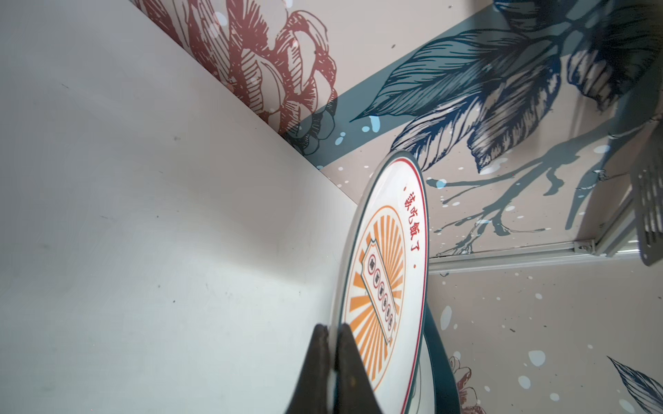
Estimate depth: the spot at pixel (x=422, y=70). (in inches) 9.9
Estimate depth: the spot at pixel (x=314, y=19). (in inches) 8.3
Estimate depth: the spot at pixel (x=385, y=314). (in inches) 6.8
Estimate depth: the spot at pixel (x=103, y=23). (in inches) 6.4
Estimate depth: the spot at pixel (x=118, y=363). (in inches) 5.3
Estimate depth: the spot at pixel (x=412, y=254). (in inches) 8.4
i need the depth for the spot at pixel (x=453, y=62)
(in inches) 9.5
